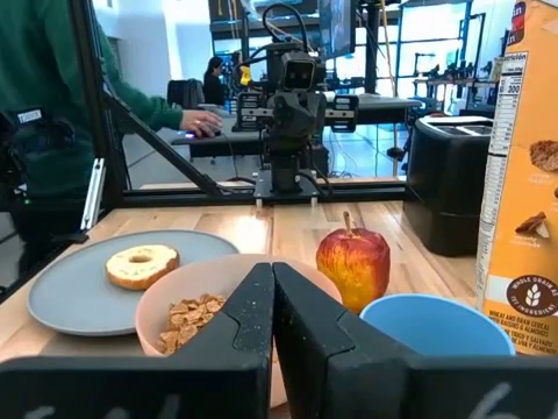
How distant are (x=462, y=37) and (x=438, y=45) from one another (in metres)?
0.255

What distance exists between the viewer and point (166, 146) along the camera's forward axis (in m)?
0.730

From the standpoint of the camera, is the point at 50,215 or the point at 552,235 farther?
the point at 50,215

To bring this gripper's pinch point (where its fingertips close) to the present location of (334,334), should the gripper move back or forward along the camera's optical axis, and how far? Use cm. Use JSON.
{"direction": "back", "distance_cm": 4.4}

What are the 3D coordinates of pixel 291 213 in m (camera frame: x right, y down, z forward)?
(0.020, 0.008, 0.709)

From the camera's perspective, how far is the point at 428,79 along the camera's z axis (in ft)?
15.432

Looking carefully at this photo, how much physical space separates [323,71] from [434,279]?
0.338m

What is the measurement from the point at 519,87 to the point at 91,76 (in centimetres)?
66.0

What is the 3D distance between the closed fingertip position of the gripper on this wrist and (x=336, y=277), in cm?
29.1

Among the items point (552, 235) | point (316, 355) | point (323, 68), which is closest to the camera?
point (316, 355)

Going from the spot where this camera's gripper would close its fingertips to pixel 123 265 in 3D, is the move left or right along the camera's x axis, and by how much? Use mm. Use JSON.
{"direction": "left", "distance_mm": 198}

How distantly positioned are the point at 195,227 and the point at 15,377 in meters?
0.638

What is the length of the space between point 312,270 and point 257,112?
0.959ft

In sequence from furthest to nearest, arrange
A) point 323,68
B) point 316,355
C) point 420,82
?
point 420,82 → point 323,68 → point 316,355

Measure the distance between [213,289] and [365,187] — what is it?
519 millimetres

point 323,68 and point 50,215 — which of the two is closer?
point 323,68

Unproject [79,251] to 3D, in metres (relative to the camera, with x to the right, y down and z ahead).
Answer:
(-0.294, 0.063, 0.524)

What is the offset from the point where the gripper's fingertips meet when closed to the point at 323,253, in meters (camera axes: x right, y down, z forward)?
(0.047, 0.027, 0.296)

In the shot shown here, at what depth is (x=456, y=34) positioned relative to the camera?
4864 millimetres

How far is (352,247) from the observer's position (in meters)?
0.388

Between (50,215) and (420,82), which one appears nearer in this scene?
(50,215)

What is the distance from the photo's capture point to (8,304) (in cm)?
43.0

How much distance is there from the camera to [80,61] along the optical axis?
2.152ft

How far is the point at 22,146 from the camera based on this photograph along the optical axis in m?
0.747

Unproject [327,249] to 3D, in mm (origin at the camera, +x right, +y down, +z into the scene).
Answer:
(49, 42, 402)

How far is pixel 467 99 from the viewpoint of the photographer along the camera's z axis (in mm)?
4696

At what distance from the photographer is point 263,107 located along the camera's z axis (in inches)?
23.34
